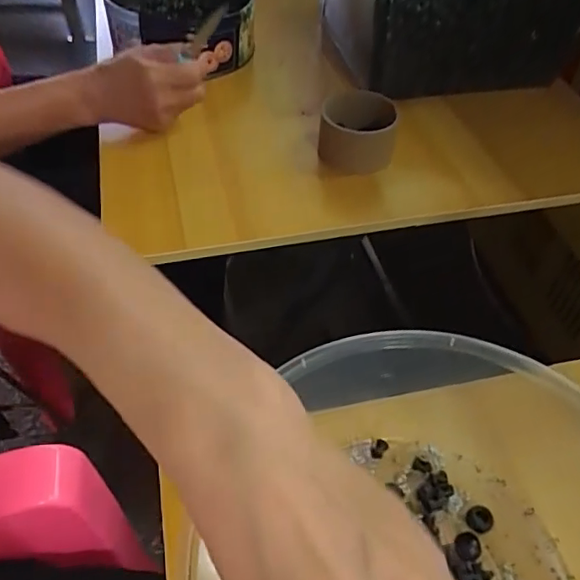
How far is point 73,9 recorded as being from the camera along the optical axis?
2180 millimetres

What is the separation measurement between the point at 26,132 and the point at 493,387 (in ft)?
1.804

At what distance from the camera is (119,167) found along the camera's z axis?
2.096ft

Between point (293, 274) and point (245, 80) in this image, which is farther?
point (293, 274)

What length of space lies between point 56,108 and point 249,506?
0.555 m

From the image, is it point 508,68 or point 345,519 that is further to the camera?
point 508,68

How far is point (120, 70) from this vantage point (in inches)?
22.39

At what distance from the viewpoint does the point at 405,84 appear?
0.675m

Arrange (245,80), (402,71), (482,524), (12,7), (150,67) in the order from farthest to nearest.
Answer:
(12,7) > (245,80) > (402,71) > (150,67) > (482,524)

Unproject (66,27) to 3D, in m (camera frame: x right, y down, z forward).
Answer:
(-0.964, -1.135, 2.388)

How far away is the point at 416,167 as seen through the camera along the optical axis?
2.017 feet

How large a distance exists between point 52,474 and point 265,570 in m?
0.266

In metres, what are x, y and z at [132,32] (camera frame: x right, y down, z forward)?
(-0.203, -0.332, 0.713)

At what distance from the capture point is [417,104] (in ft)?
2.248

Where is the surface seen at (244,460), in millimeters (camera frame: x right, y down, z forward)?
(-16, 60, 195)

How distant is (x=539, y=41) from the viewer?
0.680 meters

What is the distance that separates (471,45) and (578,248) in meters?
0.378

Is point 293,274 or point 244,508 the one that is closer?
point 244,508

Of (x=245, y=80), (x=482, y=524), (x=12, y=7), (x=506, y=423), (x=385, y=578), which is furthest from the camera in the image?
(x=12, y=7)

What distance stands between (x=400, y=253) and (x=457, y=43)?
306 mm

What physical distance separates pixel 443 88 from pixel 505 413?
0.455 meters

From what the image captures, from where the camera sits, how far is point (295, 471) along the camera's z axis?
19.8cm

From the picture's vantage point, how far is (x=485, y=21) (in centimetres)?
63.8
